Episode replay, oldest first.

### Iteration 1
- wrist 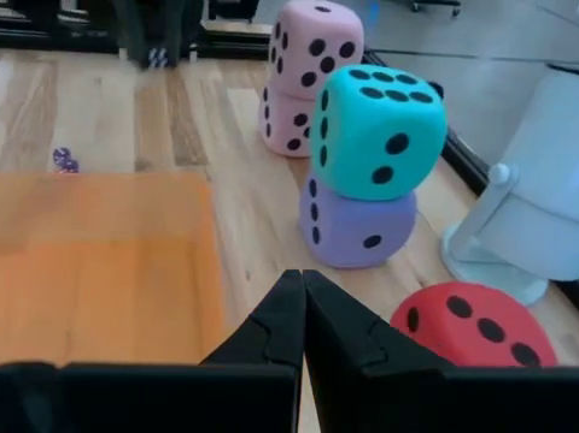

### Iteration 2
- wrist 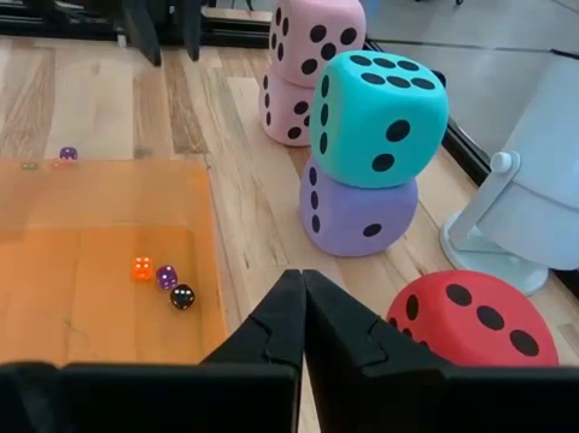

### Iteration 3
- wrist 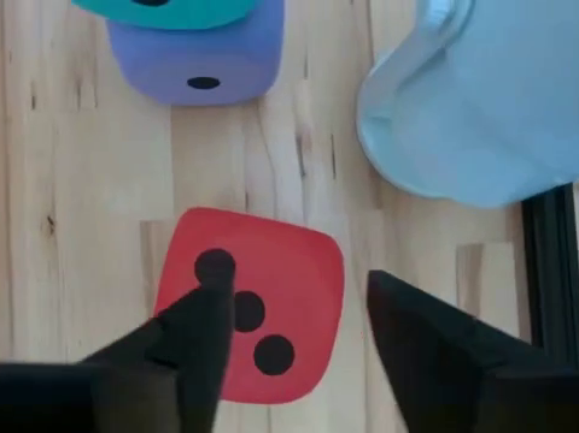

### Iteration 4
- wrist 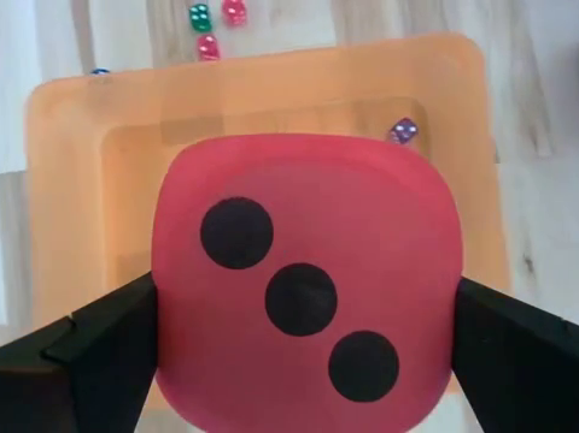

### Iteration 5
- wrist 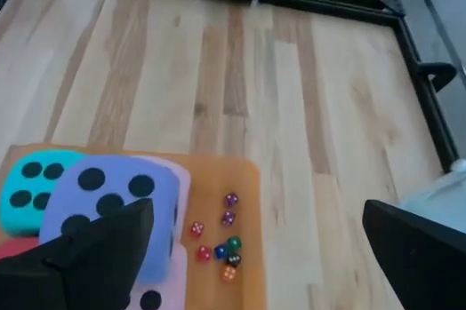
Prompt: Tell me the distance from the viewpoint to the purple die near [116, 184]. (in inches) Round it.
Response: 8

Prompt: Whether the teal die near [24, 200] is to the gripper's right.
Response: no

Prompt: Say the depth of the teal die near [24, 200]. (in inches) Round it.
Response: 10

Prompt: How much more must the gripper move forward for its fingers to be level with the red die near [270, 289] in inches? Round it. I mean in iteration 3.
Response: 2

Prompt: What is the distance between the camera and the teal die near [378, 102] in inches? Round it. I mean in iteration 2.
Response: 10

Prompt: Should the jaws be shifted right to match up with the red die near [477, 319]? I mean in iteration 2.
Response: yes

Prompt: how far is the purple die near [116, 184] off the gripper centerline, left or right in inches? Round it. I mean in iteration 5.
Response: left: 3

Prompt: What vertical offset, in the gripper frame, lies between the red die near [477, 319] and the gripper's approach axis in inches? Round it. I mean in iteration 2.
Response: down: 3

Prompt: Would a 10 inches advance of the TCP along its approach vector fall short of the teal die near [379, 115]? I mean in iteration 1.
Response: no

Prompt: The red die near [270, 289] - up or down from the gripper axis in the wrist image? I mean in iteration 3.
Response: down

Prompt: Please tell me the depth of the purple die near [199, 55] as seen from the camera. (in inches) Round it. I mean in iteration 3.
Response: 7

